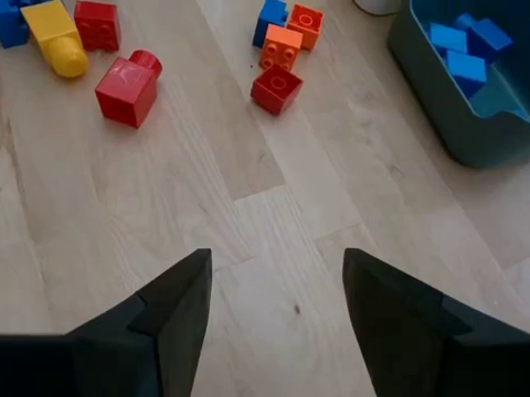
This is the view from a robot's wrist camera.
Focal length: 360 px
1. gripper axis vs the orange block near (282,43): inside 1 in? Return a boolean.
False
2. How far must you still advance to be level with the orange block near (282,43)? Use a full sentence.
Moving straight along its axis, the tool tip reaches the level of the orange block near (282,43) after 24.8 cm.
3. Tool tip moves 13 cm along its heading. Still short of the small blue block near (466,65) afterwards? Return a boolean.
True
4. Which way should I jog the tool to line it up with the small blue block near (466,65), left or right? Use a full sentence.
To grasp the small blue block near (466,65), the jaws have to slide right.
